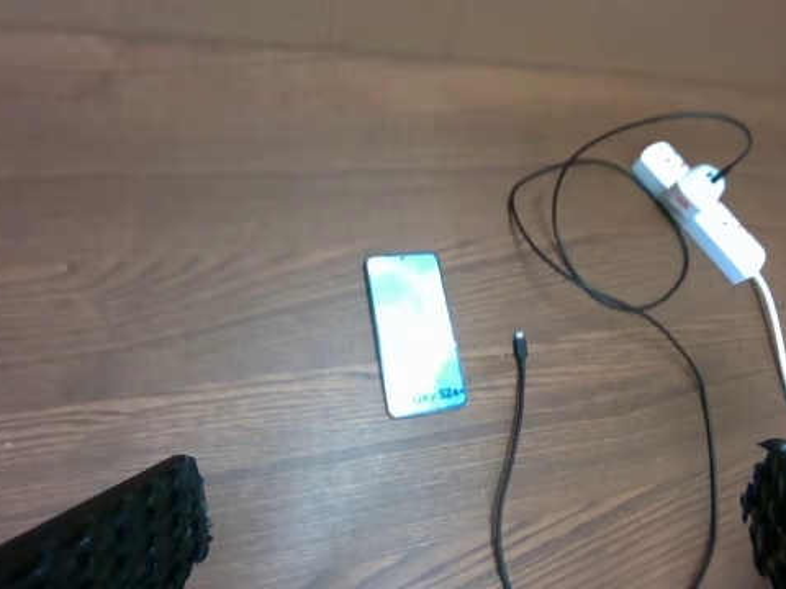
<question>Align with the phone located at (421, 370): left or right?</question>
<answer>Left, I think.</answer>
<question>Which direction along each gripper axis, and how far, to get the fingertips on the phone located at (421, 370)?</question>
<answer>Shift 0.037 metres to the left, 0.208 metres down and 0.343 metres forward.</answer>
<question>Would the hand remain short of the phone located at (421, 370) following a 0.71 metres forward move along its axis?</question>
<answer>no</answer>
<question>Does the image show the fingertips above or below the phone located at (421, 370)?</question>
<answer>The fingertips appear below the phone located at (421, 370) in the image.</answer>
